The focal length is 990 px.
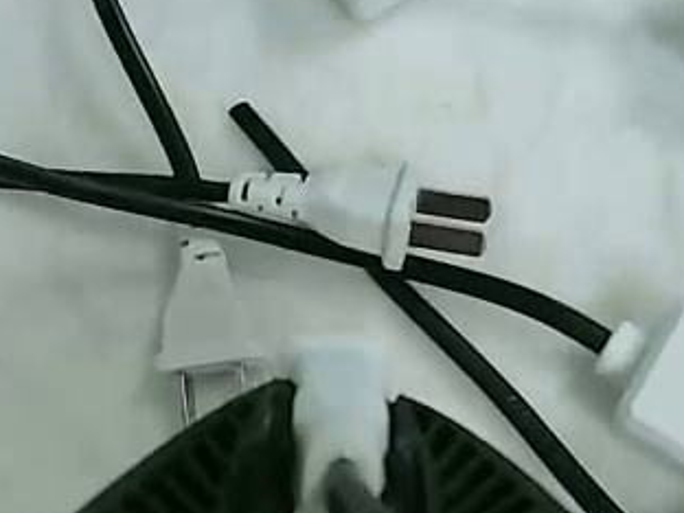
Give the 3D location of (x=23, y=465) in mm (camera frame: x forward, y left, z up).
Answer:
(218, 70, -46)

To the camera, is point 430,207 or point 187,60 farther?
point 187,60

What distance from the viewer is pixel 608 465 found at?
0.190 meters

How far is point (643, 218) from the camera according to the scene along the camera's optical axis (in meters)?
0.201

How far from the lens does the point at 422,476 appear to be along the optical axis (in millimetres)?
116

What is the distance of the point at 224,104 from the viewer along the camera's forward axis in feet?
0.758

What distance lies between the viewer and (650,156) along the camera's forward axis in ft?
0.670

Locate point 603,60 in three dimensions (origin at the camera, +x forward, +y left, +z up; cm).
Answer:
(21.2, -5.5, 4.1)

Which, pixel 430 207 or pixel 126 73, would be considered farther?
pixel 126 73

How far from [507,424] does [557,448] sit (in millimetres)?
13

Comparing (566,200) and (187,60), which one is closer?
(566,200)

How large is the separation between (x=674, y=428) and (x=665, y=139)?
2.52 inches

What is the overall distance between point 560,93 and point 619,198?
0.087 feet

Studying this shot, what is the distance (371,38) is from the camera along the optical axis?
226mm

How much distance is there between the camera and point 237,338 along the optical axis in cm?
20.9

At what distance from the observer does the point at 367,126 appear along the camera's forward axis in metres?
0.221

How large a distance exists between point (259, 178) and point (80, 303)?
53 mm
